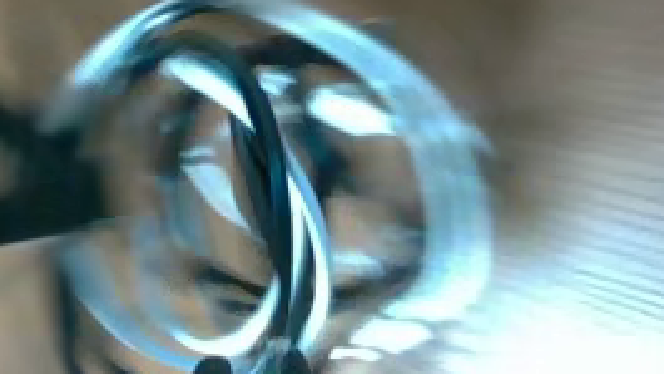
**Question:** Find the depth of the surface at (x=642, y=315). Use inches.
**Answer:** around 10.1 in

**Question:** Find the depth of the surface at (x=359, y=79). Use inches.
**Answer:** around 11.7 in

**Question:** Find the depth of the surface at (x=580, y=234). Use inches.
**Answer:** around 10.4 in

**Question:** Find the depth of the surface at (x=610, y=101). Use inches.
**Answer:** around 10.1 in

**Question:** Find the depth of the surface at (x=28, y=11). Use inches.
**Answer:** around 16.0 in

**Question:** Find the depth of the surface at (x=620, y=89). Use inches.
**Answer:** around 10.0 in

